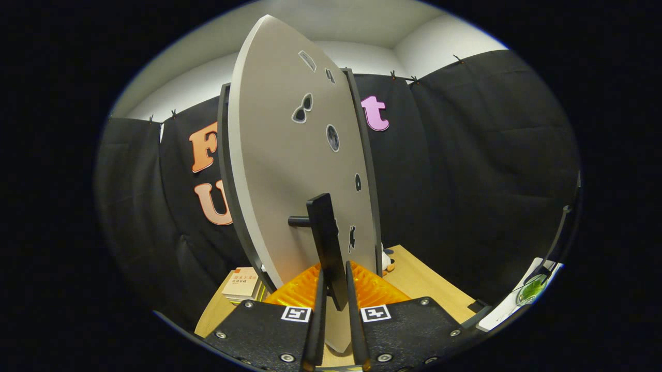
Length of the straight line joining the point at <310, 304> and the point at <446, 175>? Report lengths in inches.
45 in
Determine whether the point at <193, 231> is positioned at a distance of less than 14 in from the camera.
no
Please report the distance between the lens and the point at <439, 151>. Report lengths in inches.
36 in
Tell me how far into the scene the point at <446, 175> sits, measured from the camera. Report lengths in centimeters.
93 cm
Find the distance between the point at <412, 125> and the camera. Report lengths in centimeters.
89 cm
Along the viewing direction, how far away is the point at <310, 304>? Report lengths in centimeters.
8 cm
